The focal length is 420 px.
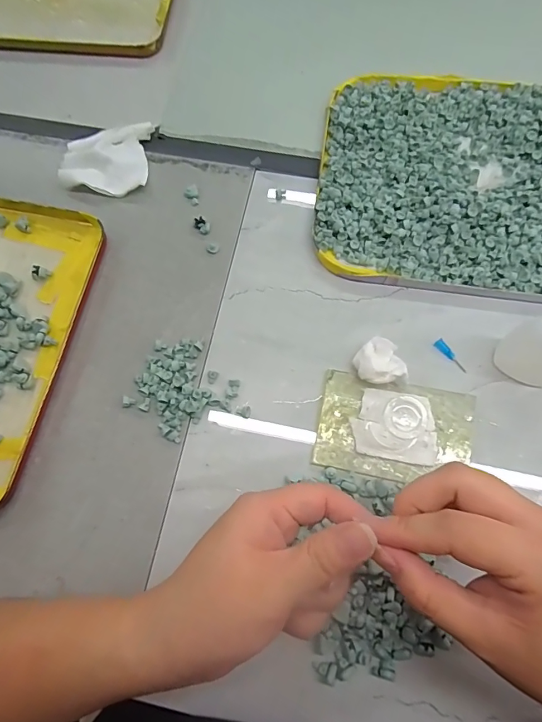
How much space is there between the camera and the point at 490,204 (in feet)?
1.089

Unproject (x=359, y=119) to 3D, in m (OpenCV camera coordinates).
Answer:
(0.076, -0.209, 0.366)

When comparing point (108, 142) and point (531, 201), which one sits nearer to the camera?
point (531, 201)

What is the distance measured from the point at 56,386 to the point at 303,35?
453 mm

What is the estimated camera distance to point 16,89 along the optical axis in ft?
1.373

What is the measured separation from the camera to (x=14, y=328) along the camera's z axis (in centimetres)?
32.9

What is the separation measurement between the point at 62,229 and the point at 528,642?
40.2 centimetres

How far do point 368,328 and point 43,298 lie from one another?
0.260m

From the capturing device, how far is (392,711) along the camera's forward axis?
0.826 ft

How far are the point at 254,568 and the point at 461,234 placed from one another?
0.287 m

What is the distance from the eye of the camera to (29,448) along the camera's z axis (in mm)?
303

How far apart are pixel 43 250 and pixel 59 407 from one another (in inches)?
5.25

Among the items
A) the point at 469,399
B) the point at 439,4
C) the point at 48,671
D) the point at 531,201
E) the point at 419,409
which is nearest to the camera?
the point at 48,671

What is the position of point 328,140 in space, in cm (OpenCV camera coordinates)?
(5.0, -19.3, 37.0)

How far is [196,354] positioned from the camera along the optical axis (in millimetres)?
323

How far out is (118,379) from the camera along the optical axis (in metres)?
0.318

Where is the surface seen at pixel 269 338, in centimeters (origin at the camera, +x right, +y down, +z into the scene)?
(-0.1, -1.7, 32.8)

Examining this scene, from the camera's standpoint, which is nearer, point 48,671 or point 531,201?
point 48,671

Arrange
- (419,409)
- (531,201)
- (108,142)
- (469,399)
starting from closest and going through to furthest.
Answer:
1. (419,409)
2. (469,399)
3. (531,201)
4. (108,142)

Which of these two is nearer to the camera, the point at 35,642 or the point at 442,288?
the point at 35,642

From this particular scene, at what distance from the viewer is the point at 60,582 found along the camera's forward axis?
280 millimetres

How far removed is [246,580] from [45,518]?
18.2cm

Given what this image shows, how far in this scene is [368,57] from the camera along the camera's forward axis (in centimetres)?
50.0
